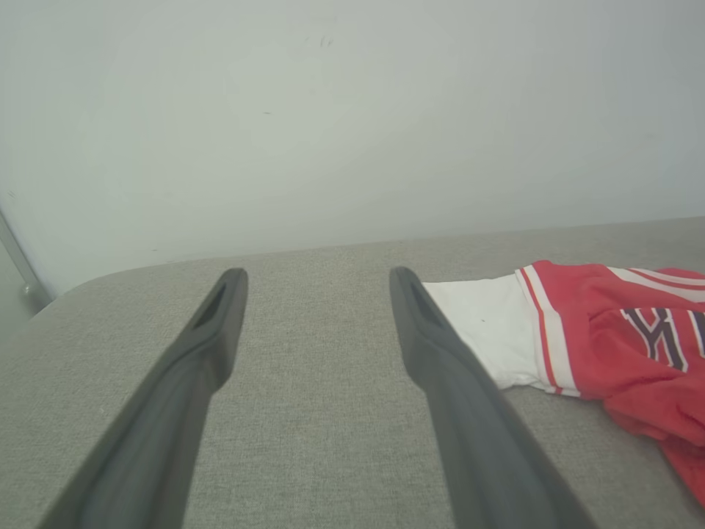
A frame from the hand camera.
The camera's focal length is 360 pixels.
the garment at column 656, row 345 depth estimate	23 centimetres
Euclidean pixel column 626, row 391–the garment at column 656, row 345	4 centimetres
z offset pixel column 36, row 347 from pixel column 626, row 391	13 centimetres
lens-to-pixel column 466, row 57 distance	55 centimetres
